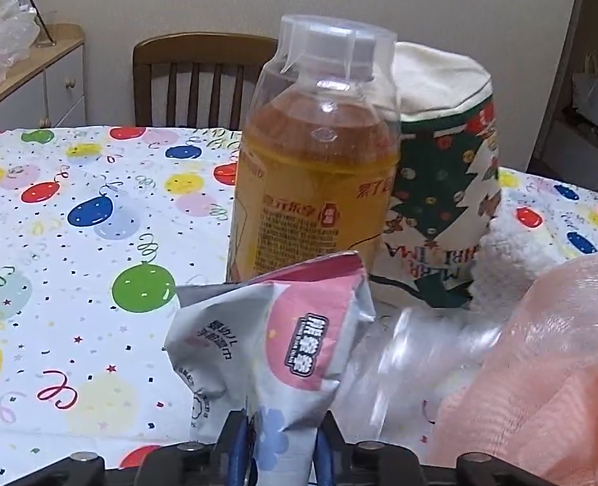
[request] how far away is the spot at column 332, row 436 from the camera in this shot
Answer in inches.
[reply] Around 4.7in.
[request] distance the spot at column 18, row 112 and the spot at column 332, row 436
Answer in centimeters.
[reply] approx 77.4cm
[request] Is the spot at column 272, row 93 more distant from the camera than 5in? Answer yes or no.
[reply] yes
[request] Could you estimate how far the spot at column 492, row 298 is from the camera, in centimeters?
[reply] Looks like 26.5cm.
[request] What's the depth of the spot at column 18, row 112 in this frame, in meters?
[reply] I'd say 0.679m.
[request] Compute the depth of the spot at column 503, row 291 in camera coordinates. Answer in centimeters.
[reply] About 25.7cm from the camera.
